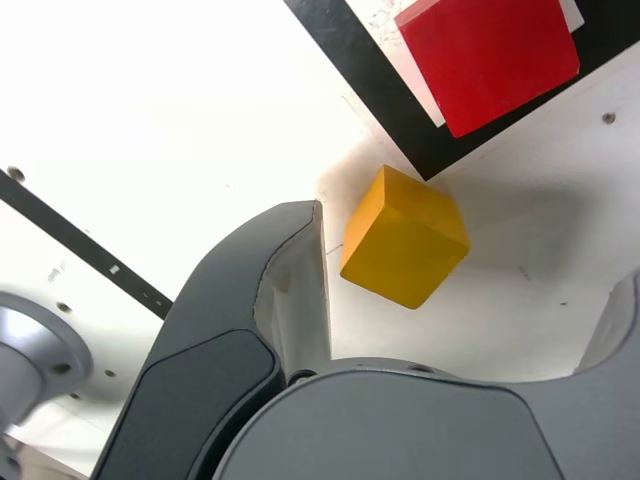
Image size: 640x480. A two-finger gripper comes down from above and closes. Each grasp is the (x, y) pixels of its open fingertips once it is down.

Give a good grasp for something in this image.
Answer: [[323, 244], [483, 204]]

